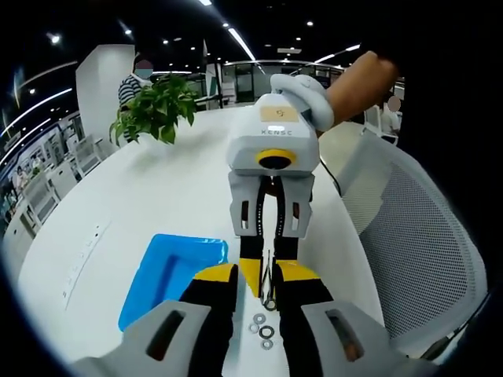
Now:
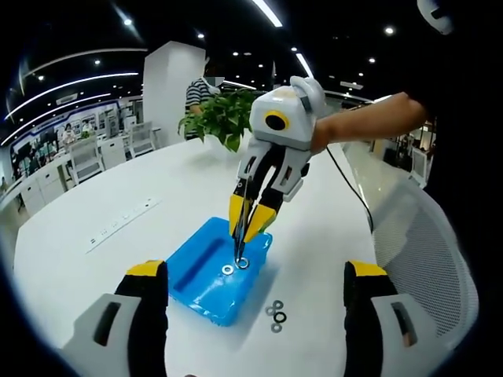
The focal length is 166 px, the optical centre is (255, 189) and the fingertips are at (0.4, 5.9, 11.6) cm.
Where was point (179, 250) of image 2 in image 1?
[131, 287]
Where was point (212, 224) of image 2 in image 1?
[157, 243]
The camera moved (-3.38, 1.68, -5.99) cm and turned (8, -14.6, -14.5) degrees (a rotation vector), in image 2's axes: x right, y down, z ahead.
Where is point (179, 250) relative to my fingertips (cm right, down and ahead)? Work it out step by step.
In image 1: (131, 287)
Lens distortion: too large to triangulate
Estimated depth ~ 22.4 cm
Right of the camera ~ -11.6 cm
Down from the camera ~ 9.3 cm
Offset = (right, down, depth) - fingertips = (-11.6, 9.3, 22.4) - (0.4, 5.9, 11.6) = (-12.0, 3.4, 10.8) cm
Between the fingers? no
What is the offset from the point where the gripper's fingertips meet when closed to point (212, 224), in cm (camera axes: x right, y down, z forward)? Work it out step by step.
In image 1: (157, 243)
Lens distortion: too large to triangulate
Estimated depth ~ 29.9 cm
Right of the camera ~ -7.9 cm
Down from the camera ~ 6.5 cm
Offset = (right, down, depth) - fingertips = (-7.9, 6.5, 29.9) - (0.4, 5.9, 11.6) = (-8.3, 0.6, 18.3) cm
Between the fingers? no
